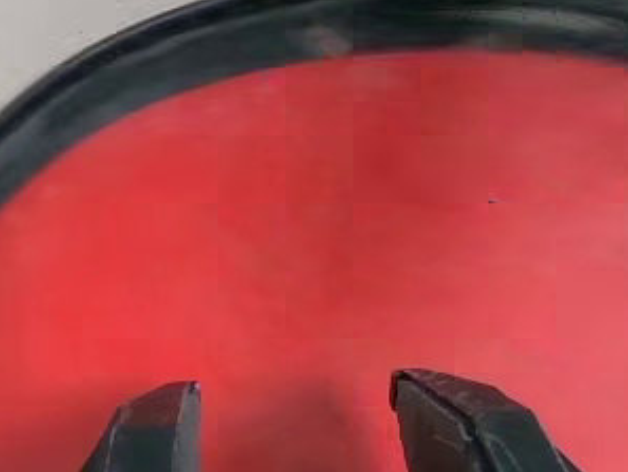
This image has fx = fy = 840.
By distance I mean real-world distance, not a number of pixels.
- Distance, point (242, 87) to point (337, 276)? Round it.
- 0.03 m
- Is the separation between point (242, 87) and the camera under 0.09 m?
- no
- Please identify which of point (601, 51) and point (337, 276) is nearest the camera.
- point (337, 276)
- i need the depth for point (402, 37)
Round it.
- 0.13 m
